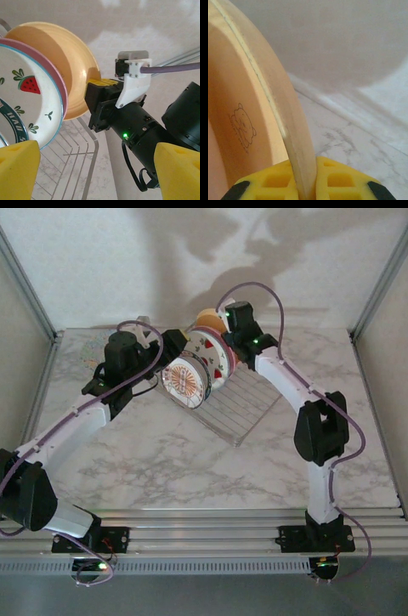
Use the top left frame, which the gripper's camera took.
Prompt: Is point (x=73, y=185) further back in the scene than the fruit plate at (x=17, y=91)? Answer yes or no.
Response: Yes

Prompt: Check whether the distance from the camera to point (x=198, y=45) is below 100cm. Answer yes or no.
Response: Yes

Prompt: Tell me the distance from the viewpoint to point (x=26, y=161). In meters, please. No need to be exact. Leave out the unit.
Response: 0.08

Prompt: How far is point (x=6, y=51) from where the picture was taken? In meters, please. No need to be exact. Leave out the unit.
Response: 0.23

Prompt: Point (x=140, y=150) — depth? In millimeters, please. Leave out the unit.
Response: 211

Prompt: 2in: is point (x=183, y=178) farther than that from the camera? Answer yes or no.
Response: Yes

